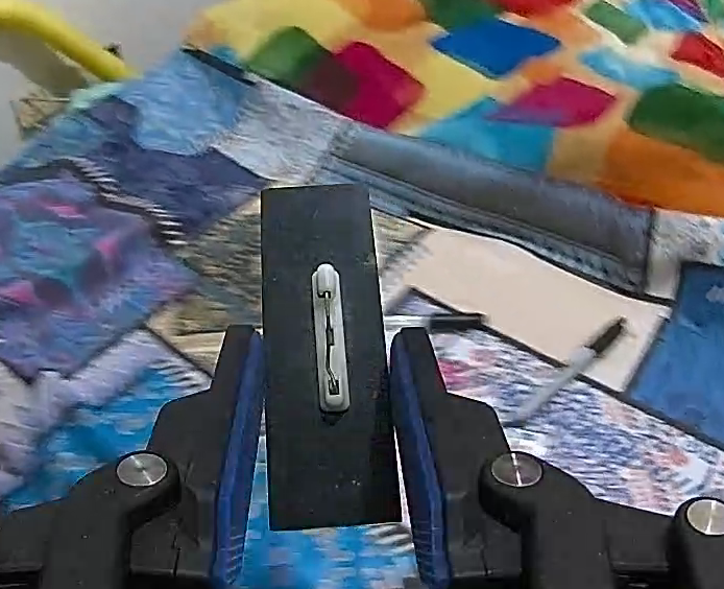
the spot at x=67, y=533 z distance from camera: 67 mm
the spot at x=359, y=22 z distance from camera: 813 mm
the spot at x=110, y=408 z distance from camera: 447 mm
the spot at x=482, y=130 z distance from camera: 658 mm
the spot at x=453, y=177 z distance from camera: 660 mm
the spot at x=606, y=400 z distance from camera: 438 mm
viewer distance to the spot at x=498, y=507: 77 mm
